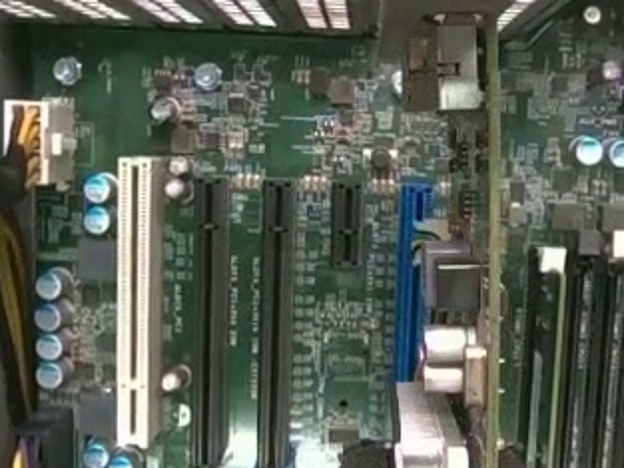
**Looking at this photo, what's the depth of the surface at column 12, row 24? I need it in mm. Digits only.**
235

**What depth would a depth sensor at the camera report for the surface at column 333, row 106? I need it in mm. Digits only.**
236

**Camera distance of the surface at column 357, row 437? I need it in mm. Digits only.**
245

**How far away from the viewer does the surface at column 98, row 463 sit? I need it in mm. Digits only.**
244

